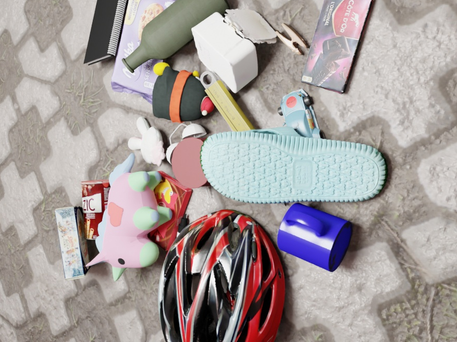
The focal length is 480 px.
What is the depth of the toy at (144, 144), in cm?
94.2
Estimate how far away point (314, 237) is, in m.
0.669
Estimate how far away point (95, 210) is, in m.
0.981
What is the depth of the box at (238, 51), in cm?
79.6
